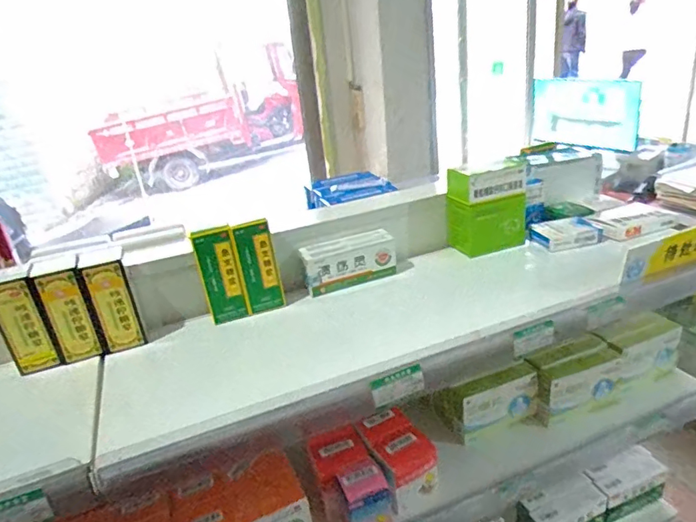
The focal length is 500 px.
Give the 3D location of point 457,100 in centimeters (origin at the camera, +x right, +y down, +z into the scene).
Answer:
(55.3, -81.3, 256.1)

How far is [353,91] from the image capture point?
2233 mm

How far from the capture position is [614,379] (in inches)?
31.00

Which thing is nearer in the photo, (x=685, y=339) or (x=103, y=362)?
(x=103, y=362)

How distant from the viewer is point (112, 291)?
0.610 metres

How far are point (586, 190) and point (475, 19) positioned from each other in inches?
74.00

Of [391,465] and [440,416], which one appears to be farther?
[440,416]

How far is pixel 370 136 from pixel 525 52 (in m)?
1.064

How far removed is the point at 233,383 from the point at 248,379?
0.070 feet

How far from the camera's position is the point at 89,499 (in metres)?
0.464

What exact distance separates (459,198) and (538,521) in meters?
0.565

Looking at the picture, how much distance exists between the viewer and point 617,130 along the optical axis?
7.209 feet

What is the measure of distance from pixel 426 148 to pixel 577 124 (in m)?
0.735

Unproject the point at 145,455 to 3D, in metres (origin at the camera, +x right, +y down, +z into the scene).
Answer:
(-0.190, 0.183, 0.473)

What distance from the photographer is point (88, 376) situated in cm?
60.2

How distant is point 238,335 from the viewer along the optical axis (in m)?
0.685

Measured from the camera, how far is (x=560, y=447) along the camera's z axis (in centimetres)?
74.0

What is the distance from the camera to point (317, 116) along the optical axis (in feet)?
7.577

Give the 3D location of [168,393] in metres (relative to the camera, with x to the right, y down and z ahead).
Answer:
(-0.228, 0.168, 0.640)

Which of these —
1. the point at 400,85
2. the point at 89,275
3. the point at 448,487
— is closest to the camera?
the point at 89,275

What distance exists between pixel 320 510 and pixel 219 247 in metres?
0.361

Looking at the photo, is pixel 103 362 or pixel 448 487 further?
pixel 448 487

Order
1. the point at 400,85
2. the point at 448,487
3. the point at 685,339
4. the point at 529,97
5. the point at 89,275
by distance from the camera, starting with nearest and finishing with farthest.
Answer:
the point at 89,275 → the point at 448,487 → the point at 400,85 → the point at 685,339 → the point at 529,97
